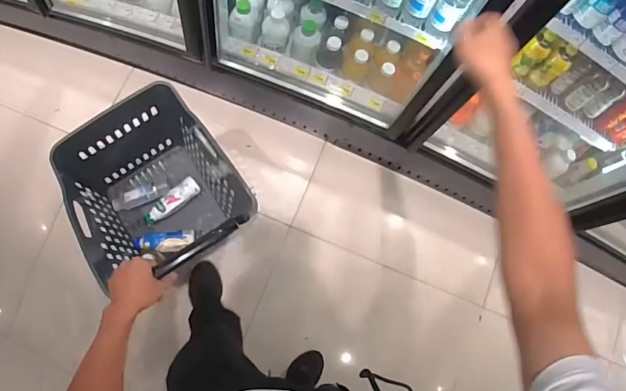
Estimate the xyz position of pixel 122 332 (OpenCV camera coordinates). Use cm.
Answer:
(-25.4, 18.4, 55.2)

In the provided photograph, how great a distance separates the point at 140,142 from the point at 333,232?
2.348ft

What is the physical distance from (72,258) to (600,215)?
187.8 cm

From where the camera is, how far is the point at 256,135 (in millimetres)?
1690

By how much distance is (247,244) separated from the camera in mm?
1547

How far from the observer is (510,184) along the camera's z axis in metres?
0.464

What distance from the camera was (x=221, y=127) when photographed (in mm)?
1683

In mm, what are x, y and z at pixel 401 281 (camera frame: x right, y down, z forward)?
(309, 296, 1544)

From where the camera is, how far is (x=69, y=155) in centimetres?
108.4

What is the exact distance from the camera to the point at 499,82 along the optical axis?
483mm

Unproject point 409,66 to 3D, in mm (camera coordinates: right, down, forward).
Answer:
(312, -413, 1402)

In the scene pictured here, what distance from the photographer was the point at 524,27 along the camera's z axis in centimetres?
71.7

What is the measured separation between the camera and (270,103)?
1.612 m

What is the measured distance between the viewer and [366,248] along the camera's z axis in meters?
1.552

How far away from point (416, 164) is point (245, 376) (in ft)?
3.657
